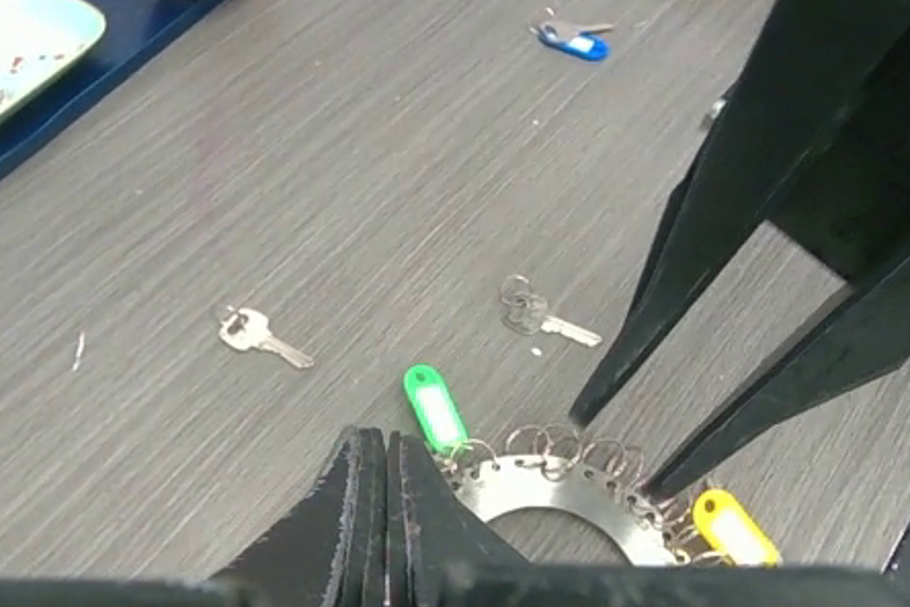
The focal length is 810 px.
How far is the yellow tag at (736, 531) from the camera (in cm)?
36.5
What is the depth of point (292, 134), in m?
0.503
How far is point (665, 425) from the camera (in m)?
0.400
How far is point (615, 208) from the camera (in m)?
0.475
